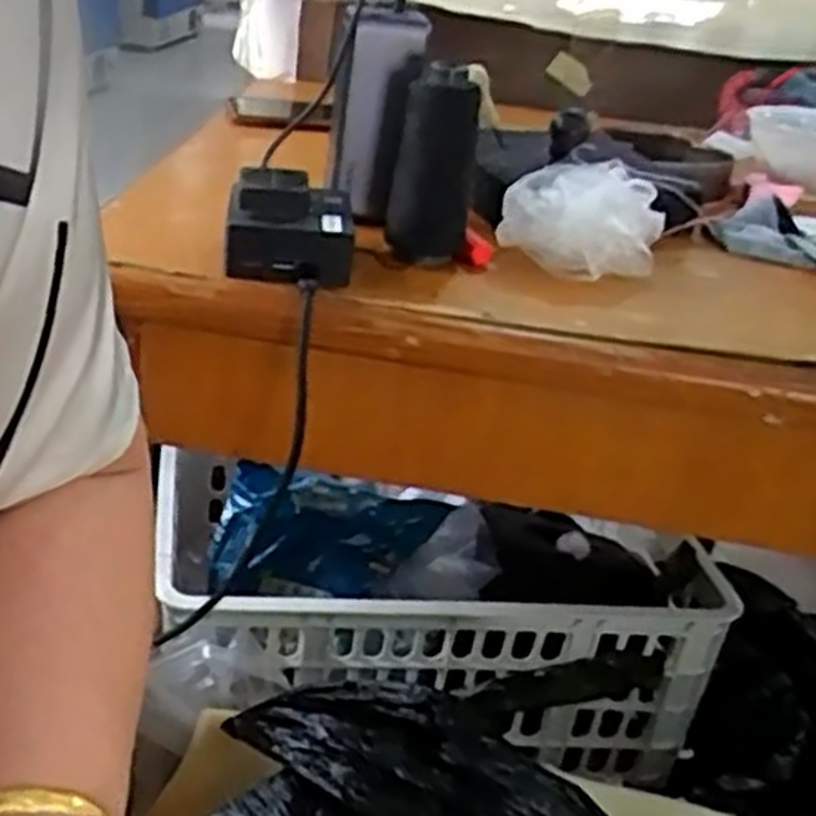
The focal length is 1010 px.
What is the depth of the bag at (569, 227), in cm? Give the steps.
Endpoints: (495, 231), (664, 231)
Physical size ≈ 10.2 cm
Apparent size = 664 - 495 = 169 px
Distance from the camera = focal length · physical size / apparent size = 1010 · 10.2 / 169 = 61.0 cm
